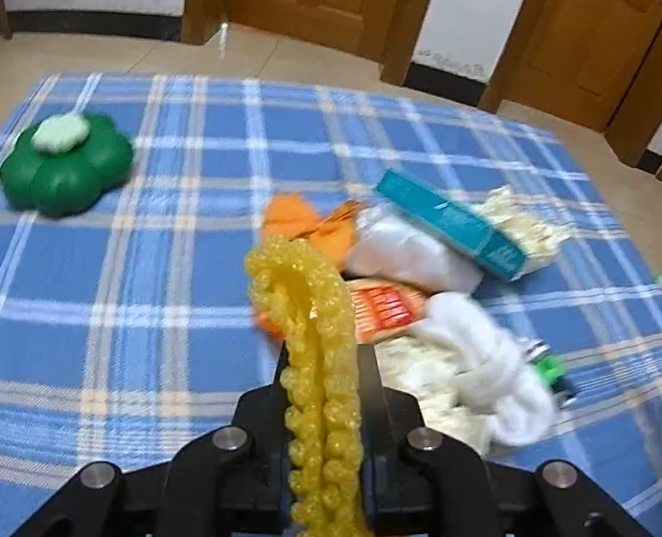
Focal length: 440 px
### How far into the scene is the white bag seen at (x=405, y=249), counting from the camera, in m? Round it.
0.22 m.

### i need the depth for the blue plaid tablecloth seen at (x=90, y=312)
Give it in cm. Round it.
Its depth is about 20 cm.

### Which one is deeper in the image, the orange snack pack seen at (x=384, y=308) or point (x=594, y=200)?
The farther one is point (x=594, y=200).

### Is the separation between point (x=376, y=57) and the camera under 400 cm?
Yes

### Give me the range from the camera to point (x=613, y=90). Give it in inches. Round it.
Approximately 72 in.

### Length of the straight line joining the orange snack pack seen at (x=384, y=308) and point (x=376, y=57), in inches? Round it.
Approximately 76 in.

